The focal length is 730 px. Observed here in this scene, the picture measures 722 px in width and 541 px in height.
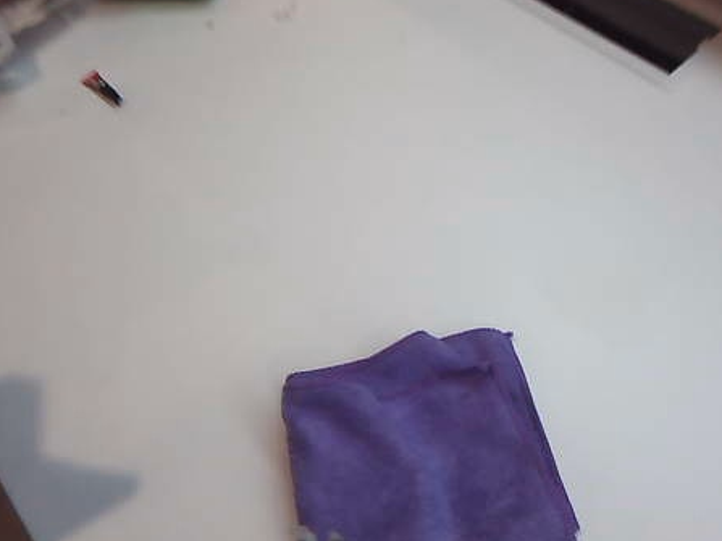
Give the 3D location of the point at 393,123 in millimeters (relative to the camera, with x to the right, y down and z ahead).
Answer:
(26, -119, 592)

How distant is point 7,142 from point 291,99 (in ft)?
0.831

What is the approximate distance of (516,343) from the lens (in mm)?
475

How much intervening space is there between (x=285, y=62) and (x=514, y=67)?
0.659 feet

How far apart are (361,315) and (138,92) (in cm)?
31.6

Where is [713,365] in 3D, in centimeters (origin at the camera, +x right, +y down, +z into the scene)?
(21.6, 5.8, 44.4)

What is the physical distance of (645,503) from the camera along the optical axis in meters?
0.411

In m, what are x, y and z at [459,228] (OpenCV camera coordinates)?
(0.071, -0.030, 0.528)

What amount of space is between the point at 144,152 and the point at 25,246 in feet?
0.390

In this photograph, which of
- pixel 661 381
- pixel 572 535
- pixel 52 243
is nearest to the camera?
pixel 572 535

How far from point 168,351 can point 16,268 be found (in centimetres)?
15.6

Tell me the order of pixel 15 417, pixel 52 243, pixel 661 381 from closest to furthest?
1. pixel 661 381
2. pixel 15 417
3. pixel 52 243

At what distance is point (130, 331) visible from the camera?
0.532 m

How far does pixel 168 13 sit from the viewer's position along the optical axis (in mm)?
714

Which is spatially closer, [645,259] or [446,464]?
[446,464]

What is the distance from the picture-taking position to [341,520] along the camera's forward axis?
40.5 centimetres

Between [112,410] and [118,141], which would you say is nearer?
[112,410]

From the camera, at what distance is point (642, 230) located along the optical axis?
19.72 inches

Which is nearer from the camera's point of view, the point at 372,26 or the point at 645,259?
the point at 645,259

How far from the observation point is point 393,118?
59.5cm

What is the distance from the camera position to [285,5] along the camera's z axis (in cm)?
69.2

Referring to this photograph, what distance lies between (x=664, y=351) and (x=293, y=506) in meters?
0.248

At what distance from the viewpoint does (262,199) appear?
0.575 meters
